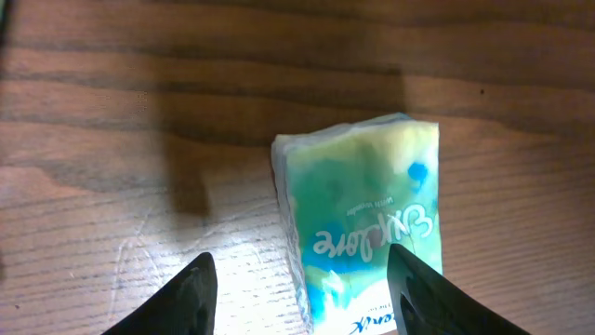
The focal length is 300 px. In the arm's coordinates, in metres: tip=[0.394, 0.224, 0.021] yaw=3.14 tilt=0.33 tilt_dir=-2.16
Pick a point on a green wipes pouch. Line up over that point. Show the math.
Green wipes pouch: pixel (356, 170)
Where the gripper would land: (285, 252)
Offset right in the picture ≈ 0.021 m
Offset up in the picture ≈ 0.032 m
Picture right, in the arm's axes = (cos(yaw), sin(yaw)) = (cos(3.14), sin(3.14)) = (-1.000, 0.002)
Picture up, in the arm's axes = (-sin(yaw), cos(yaw)) = (-0.002, -1.000)
Move = offset right * picture right + offset up * picture up = 0.021 * (-1.000, 0.002) + 0.032 * (-0.002, -1.000) = (-0.021, -0.032) m
New position = tip + move = (0.394, 0.224) + (-0.021, -0.032) = (0.373, 0.192) m
Distance to move = sqrt((-0.021)^2 + (-0.032)^2) = 0.038 m
Lined up already (within 0.02 m)? 0.038 >= 0.02, so no
